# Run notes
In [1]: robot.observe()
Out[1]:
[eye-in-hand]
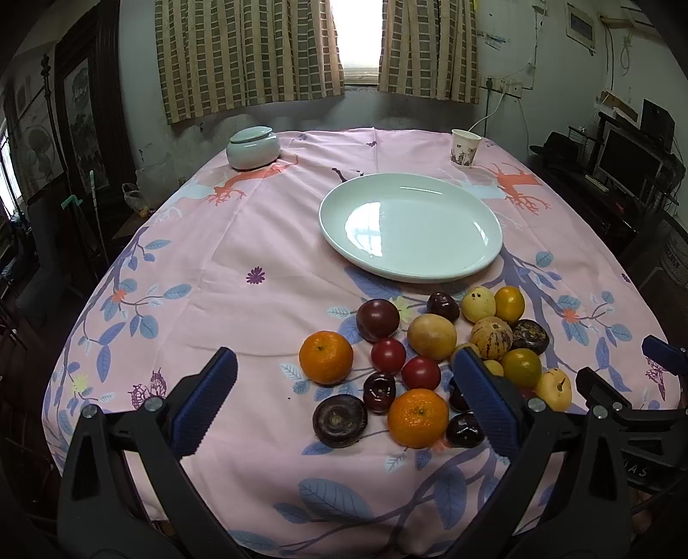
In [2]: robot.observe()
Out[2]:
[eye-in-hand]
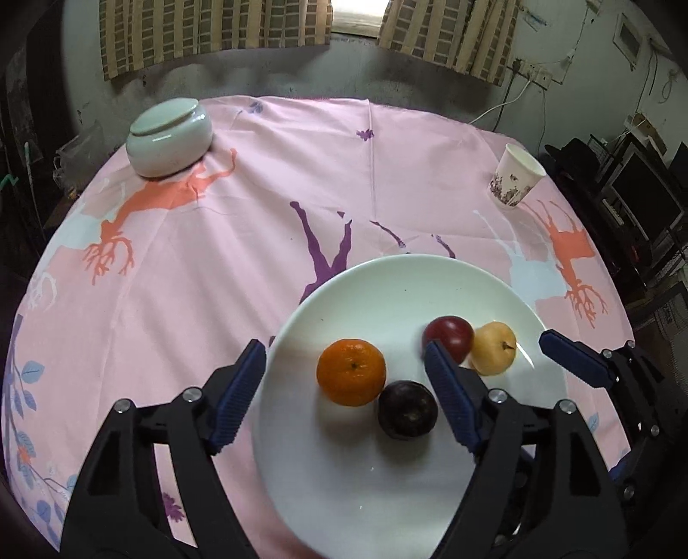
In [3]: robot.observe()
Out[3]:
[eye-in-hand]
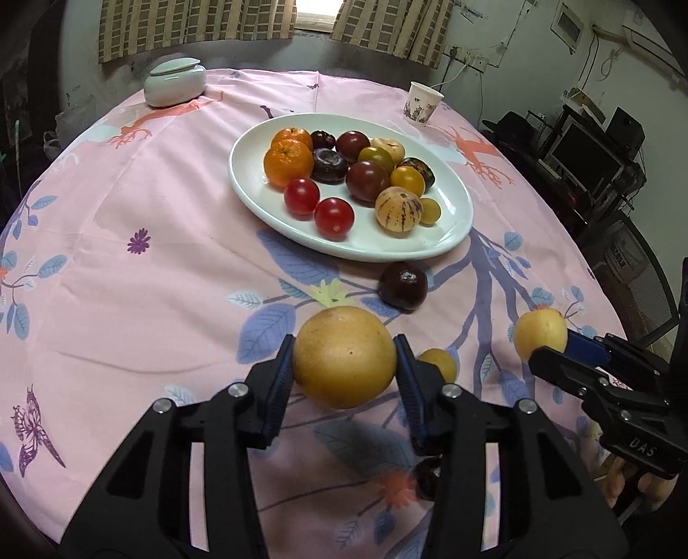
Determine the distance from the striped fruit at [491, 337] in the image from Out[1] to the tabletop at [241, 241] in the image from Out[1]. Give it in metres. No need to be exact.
0.33

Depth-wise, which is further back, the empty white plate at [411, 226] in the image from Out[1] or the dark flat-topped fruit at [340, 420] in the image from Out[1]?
empty white plate

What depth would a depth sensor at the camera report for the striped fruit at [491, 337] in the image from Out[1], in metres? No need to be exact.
0.20

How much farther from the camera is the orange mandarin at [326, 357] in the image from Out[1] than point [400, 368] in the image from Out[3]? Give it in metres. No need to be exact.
0.09

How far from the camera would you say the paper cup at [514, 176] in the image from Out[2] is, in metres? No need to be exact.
0.29

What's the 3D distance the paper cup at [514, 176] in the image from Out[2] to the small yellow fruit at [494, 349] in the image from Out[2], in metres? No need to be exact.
0.25

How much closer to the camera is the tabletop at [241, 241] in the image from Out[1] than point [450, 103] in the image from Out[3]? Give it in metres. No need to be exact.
0.69

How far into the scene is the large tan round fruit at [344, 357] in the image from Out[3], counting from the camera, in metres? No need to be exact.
0.10

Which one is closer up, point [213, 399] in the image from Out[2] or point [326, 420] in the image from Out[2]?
point [213, 399] in the image from Out[2]

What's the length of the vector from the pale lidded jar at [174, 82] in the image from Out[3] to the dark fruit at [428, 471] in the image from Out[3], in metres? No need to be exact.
0.63

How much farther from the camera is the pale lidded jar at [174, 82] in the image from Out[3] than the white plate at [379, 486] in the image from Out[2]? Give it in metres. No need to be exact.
0.18

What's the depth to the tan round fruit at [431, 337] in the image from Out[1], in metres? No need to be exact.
0.21

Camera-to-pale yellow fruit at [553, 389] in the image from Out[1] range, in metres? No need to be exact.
0.16

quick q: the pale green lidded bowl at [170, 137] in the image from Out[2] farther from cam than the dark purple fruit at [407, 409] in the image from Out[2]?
yes

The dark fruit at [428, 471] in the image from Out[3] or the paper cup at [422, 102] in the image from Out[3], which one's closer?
dark fruit

